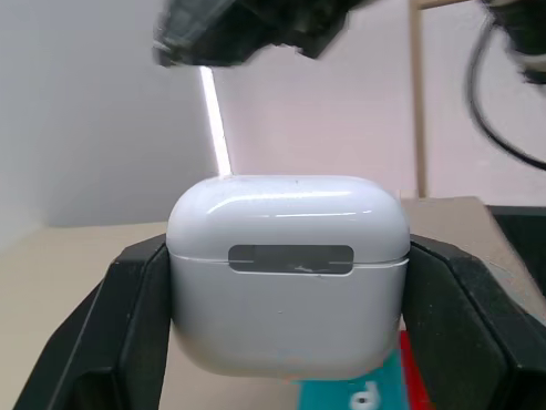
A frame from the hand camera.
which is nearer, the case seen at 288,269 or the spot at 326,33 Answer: case seen at 288,269
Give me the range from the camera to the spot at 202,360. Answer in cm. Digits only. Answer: 9.2
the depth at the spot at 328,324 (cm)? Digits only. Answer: 8.9
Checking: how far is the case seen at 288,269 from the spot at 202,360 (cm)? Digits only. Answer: 2.8
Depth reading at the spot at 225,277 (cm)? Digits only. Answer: 8.6
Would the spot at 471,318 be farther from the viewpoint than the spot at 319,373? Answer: no
